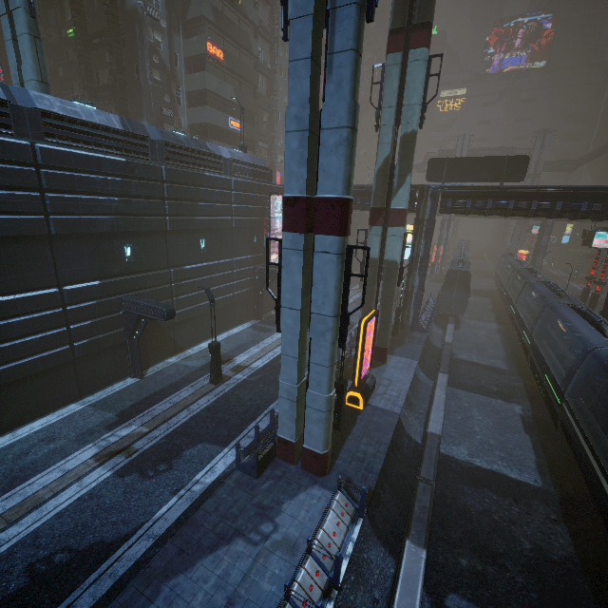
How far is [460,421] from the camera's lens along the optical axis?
1708 cm

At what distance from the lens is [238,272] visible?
82.2 ft

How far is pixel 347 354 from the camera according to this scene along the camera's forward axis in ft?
65.0

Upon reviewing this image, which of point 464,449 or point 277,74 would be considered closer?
point 464,449

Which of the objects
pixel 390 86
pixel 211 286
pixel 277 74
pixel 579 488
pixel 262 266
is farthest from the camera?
pixel 277 74

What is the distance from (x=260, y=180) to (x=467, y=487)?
82.5 ft

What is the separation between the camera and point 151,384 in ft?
56.7

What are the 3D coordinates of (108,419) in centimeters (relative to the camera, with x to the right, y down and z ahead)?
(-921, 544, 1434)

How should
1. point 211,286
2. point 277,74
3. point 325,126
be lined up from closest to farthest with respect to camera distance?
1. point 325,126
2. point 211,286
3. point 277,74

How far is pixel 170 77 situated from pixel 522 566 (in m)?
40.5

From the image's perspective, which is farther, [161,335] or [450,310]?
[450,310]

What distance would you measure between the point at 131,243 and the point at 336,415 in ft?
46.4

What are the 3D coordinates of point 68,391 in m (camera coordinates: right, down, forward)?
(-11.75, 4.39, 15.19)

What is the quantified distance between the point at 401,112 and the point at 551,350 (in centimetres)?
1749

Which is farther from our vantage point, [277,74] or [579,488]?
[277,74]

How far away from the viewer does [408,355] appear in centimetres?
2233

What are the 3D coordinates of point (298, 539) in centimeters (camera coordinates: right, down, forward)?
(-16, 734, 949)

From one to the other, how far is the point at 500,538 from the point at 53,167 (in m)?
22.8

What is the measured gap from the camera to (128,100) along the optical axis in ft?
91.0

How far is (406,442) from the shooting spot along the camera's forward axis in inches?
584

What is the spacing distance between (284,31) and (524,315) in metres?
30.0

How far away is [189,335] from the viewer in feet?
71.2

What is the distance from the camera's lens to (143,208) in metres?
16.8
